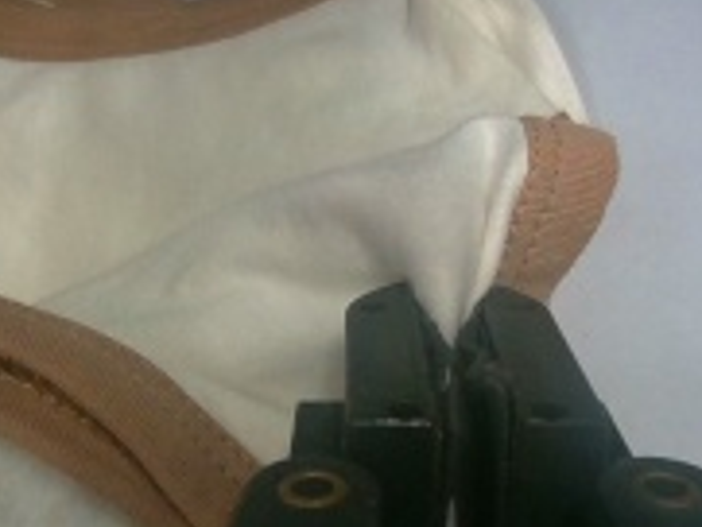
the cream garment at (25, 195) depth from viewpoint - 18 cm.
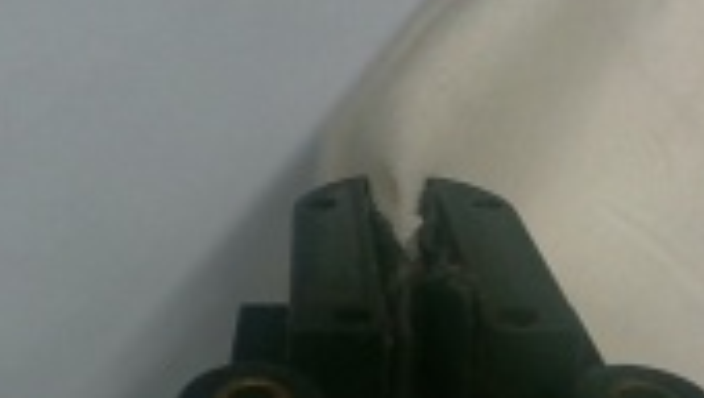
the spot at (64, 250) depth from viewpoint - 17 cm.
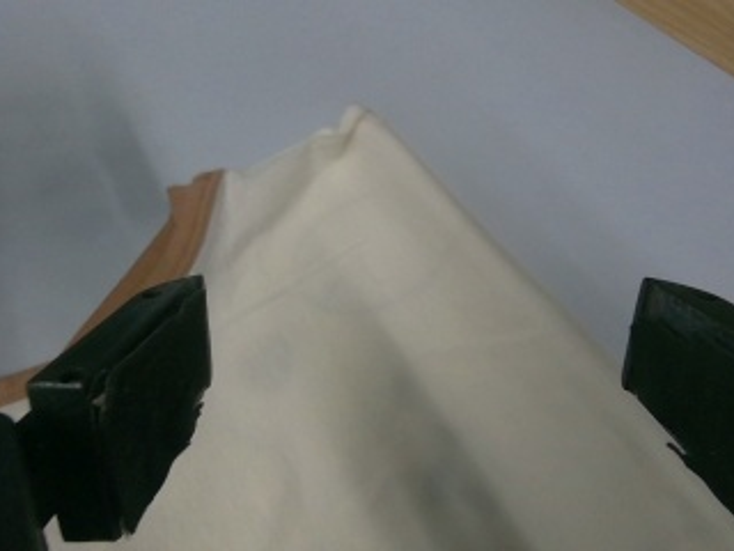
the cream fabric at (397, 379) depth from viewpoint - 18 cm.
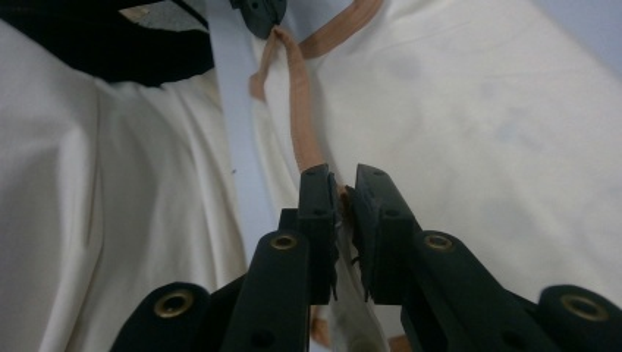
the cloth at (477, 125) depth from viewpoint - 18 cm.
